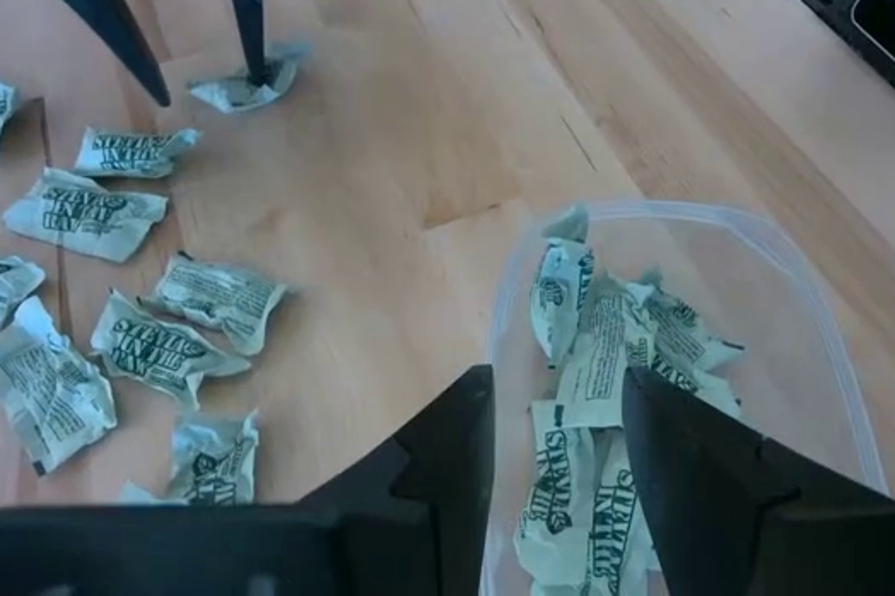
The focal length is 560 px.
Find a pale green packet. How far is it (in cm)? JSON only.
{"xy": [123, 154], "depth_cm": 22.5}
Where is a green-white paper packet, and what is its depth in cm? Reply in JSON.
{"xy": [52, 388], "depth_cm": 18.4}
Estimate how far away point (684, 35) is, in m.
0.274
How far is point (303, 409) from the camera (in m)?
0.187
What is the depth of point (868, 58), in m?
0.263
